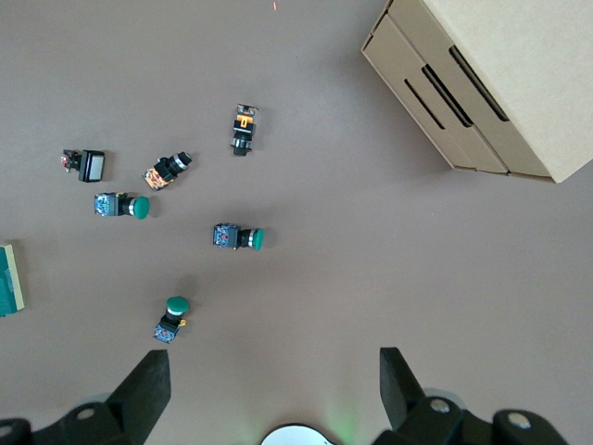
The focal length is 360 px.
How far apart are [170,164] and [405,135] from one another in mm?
379

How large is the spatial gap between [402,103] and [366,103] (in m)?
0.057

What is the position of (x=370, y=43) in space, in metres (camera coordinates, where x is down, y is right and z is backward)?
(-0.252, 0.099, -0.496)

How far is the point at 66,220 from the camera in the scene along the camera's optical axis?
61.4cm

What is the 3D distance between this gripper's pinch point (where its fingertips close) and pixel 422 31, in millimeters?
338

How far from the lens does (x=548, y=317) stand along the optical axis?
2.087 feet

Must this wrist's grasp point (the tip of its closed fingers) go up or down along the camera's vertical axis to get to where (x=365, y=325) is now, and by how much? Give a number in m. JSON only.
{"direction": "down", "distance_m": 0.124}

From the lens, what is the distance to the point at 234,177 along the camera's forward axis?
23.41 inches

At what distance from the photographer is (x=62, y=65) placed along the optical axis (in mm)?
562

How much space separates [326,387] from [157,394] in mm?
598

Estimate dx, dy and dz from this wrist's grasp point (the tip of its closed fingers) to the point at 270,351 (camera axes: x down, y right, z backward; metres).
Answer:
(0.176, -0.042, -0.496)

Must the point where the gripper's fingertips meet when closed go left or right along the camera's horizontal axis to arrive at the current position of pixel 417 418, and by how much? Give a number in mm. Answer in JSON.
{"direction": "right", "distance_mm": 44}

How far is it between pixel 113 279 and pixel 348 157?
18.27 inches

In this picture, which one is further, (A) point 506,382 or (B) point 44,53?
(A) point 506,382

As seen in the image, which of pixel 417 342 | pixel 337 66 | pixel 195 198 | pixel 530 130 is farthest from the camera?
pixel 417 342

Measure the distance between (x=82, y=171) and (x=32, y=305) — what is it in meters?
0.285

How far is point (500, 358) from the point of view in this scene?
65.4 centimetres

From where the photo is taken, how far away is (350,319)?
2.112 ft

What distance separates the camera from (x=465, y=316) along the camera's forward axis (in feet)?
2.094

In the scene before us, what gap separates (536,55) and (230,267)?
1.666 ft

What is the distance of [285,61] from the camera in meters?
0.556

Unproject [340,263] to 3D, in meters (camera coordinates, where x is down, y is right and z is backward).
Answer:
(0.069, 0.072, -0.622)

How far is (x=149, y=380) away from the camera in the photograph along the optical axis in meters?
0.129

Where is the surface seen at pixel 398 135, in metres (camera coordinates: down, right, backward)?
(-0.142, 0.161, -0.575)

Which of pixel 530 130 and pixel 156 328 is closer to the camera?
pixel 530 130

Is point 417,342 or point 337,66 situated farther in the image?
point 417,342

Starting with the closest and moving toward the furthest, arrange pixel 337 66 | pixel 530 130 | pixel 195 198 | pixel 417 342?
1. pixel 530 130
2. pixel 337 66
3. pixel 195 198
4. pixel 417 342
